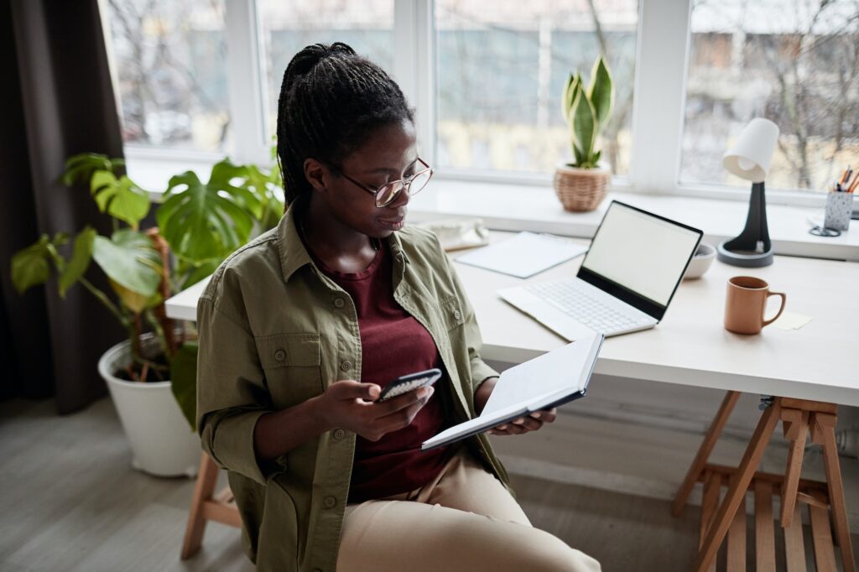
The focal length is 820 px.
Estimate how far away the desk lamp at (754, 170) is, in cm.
187.9
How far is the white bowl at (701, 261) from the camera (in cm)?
180.1
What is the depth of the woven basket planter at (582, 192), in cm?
216.9
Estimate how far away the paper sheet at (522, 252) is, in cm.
196.1
